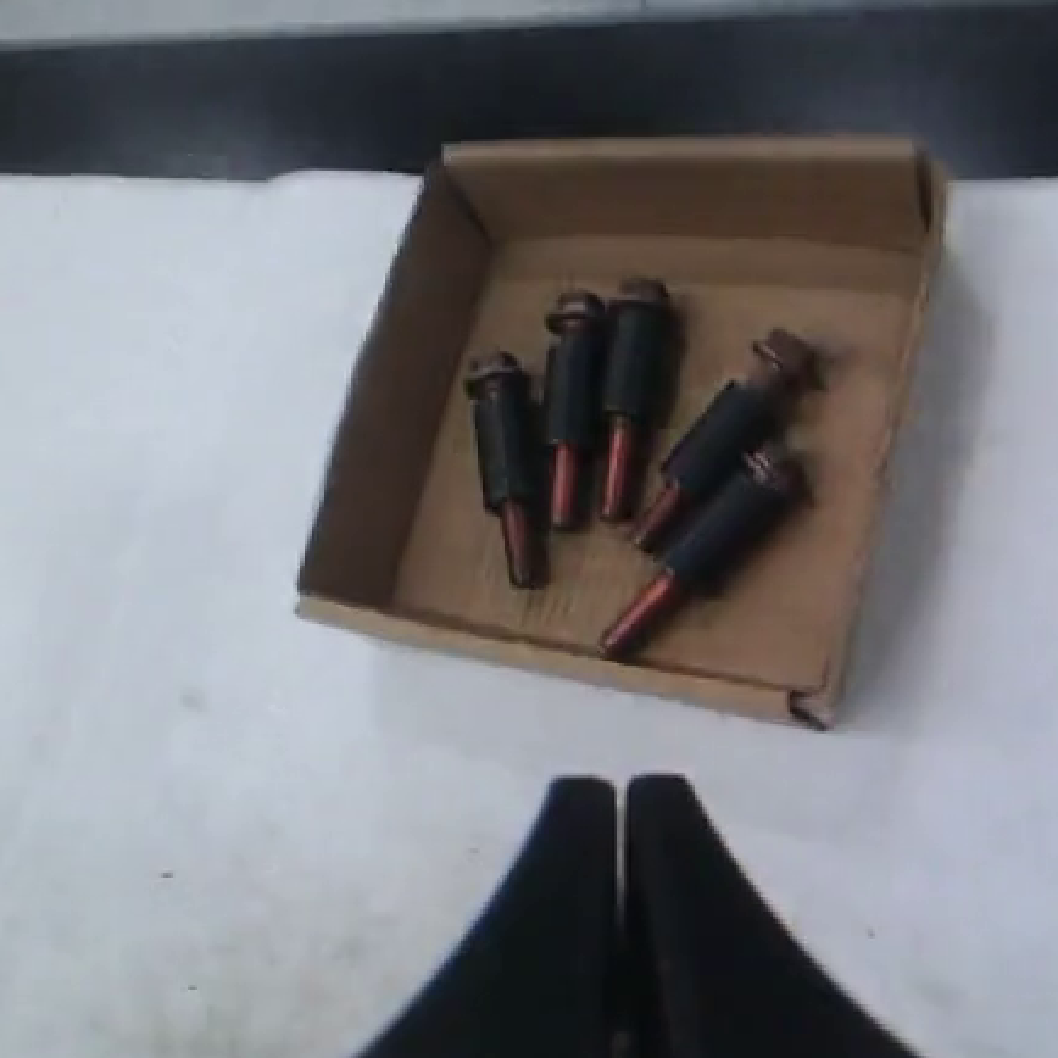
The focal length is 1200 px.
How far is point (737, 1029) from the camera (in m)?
0.074
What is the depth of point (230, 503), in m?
0.415
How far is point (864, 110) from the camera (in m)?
0.373
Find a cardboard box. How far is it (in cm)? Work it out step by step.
Pixel: (808, 237)
Opposite edges: (564, 674), (678, 140)
Apparent span = √((678 − 564)² + (674 − 140)²) = 546 px
Real span ≈ 15.5 cm
Distance from the camera = focal length × real span / apparent span = 1200 × 15.5 / 546 = 34.1 cm
